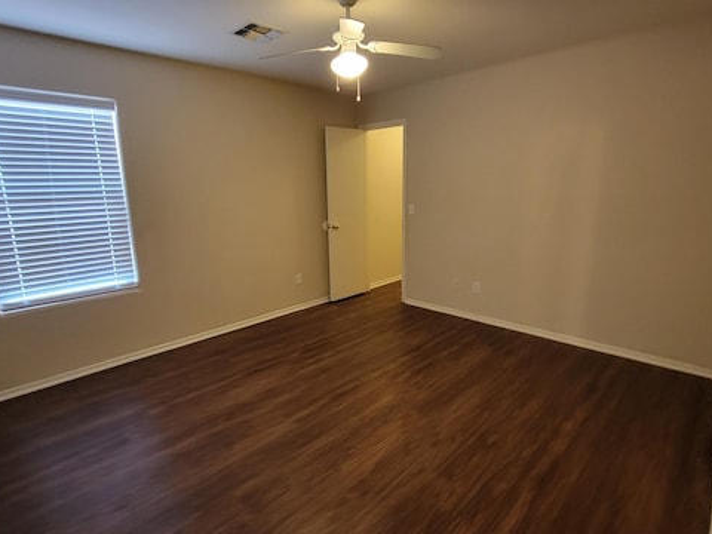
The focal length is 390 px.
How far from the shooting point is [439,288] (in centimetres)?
439

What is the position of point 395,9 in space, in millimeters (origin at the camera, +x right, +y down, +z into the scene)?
(232, -1549, 2331)

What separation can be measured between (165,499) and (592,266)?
136 inches

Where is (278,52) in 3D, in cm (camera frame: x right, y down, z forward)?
(-63, -171, 304)

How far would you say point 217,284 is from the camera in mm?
3707

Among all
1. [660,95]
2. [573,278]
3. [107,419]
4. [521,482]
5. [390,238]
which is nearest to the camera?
[521,482]

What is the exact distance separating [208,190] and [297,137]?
1.21m

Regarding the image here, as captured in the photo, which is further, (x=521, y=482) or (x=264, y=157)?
(x=264, y=157)

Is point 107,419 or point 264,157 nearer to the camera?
point 107,419

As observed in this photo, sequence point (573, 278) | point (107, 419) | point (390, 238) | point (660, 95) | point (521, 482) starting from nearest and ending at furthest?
1. point (521, 482)
2. point (107, 419)
3. point (660, 95)
4. point (573, 278)
5. point (390, 238)

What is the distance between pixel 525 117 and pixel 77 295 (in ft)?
13.2

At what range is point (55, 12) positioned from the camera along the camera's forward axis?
2222 mm

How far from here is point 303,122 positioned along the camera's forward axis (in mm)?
4217

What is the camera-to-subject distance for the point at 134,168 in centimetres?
306

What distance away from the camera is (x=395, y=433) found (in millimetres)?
2242

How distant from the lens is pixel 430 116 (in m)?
4.12

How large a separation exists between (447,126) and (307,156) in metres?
1.53

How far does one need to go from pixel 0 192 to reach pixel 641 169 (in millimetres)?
4558

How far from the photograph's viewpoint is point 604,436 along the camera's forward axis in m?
2.24

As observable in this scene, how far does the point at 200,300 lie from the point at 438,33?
2969 millimetres

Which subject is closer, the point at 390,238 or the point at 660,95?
the point at 660,95

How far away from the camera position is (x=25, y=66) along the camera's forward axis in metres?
2.48

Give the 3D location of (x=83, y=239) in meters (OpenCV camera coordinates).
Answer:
(-2.11, -0.21, 2.90)
